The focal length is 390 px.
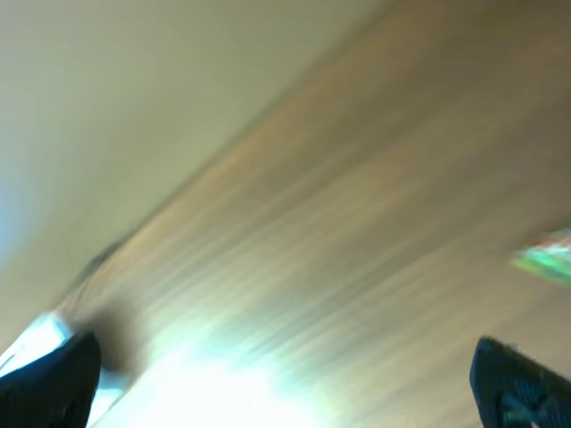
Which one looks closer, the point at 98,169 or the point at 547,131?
the point at 547,131

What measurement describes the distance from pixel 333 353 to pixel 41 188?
13.68 inches

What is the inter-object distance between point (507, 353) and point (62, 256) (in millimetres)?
544

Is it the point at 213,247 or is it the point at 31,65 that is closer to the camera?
the point at 31,65

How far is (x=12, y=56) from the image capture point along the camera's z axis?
0.937 feet

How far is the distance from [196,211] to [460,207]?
312mm

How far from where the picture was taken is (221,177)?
1.620ft

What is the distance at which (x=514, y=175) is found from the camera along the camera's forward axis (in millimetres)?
359

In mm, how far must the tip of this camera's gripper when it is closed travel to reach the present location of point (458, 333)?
312

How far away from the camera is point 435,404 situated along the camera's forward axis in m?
0.349

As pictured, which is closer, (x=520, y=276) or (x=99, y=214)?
(x=520, y=276)

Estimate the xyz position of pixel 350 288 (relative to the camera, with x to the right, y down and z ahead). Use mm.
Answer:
(67, 77, 402)

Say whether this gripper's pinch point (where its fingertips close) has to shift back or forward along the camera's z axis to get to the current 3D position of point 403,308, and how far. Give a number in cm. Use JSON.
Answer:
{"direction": "forward", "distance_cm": 28.2}

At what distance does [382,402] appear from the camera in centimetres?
36.8

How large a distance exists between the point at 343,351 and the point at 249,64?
1.041 ft

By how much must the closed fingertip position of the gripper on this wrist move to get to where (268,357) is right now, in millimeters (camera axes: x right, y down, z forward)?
(-19, 123, 329)

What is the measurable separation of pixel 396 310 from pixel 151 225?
33.7 centimetres

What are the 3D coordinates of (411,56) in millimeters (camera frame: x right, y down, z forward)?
(138, -173, 421)

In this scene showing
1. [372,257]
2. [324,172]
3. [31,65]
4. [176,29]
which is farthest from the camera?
[324,172]

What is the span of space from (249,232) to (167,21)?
0.237m

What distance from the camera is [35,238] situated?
0.451 meters

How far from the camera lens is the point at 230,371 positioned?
43.9cm

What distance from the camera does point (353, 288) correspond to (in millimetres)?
400

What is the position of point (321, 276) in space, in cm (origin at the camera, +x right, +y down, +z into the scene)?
(3.9, 6.7, 41.6)

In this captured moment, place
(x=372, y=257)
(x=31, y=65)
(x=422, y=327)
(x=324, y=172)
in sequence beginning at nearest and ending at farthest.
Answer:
(x=31, y=65) → (x=422, y=327) → (x=372, y=257) → (x=324, y=172)

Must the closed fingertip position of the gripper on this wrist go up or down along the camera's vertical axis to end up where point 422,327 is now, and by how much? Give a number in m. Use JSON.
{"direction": "down", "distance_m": 0.074}

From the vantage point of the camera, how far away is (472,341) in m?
0.347
